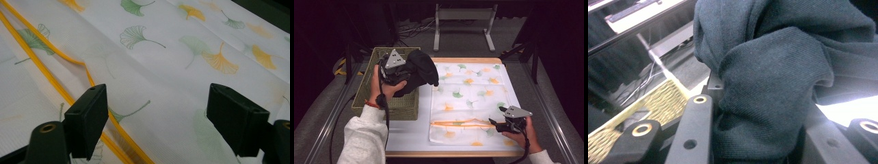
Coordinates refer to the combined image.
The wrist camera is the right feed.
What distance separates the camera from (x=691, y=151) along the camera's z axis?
49mm

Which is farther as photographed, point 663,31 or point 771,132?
point 663,31

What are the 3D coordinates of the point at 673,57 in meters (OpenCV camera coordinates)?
(-0.839, -0.346, 2.098)

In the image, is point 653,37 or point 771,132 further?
point 653,37

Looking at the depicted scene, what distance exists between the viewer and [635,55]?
1.830 metres

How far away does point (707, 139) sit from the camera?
0.177ft

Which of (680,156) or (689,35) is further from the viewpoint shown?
(689,35)

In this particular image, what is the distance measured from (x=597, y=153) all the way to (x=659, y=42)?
1447 millimetres

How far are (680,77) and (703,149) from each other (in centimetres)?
179.6

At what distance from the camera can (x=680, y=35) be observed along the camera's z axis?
1.677 meters

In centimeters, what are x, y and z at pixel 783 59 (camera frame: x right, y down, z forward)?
(2.1, -1.0, 6.4)

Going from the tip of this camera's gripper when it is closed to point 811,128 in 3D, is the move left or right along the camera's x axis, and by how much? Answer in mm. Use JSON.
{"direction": "right", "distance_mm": 27}

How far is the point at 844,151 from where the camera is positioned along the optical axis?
0.050m

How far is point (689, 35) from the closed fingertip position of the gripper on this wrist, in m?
1.827

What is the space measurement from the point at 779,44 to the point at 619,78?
220.3 centimetres

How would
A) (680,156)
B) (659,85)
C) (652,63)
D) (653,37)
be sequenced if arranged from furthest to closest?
(652,63), (653,37), (659,85), (680,156)

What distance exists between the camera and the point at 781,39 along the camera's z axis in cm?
6.6

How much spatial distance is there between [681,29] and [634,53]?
0.678m

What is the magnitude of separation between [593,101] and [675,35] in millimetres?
963

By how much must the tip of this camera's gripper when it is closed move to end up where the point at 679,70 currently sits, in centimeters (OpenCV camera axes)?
(-67.4, -13.8, 173.9)

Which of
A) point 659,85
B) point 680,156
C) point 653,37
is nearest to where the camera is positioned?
point 680,156

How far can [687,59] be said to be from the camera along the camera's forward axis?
1985 mm

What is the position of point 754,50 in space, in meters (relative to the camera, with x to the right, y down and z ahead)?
(0.010, -0.014, 0.067)

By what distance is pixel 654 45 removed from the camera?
153.6cm

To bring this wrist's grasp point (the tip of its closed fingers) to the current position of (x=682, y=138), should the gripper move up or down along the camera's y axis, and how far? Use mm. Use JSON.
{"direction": "down", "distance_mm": 26}

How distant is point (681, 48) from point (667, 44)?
583 millimetres

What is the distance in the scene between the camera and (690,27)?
5.676ft
